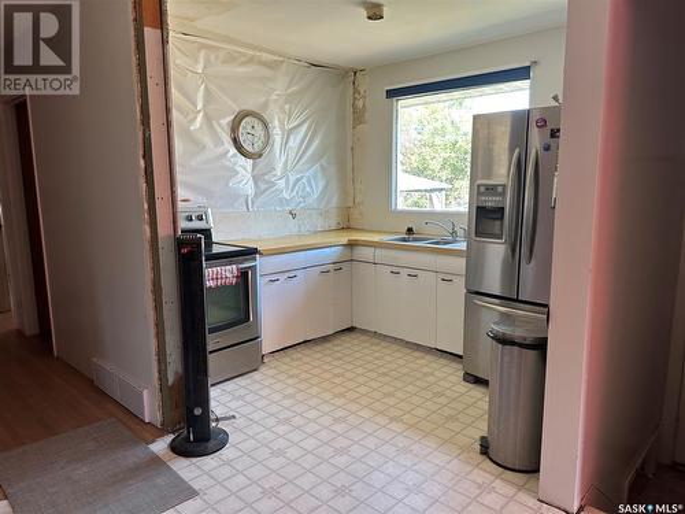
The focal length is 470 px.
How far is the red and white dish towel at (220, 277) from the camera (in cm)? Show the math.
Edge pixels: (204, 278), (240, 274)
Physical span ~ 23.6 cm
Apparent span = sqrt((240 - 204)**2 + (278 - 274)**2) = 36 px
Depth = focal length * physical span / apparent span = 470 * 23.6 / 36 = 308.1 cm
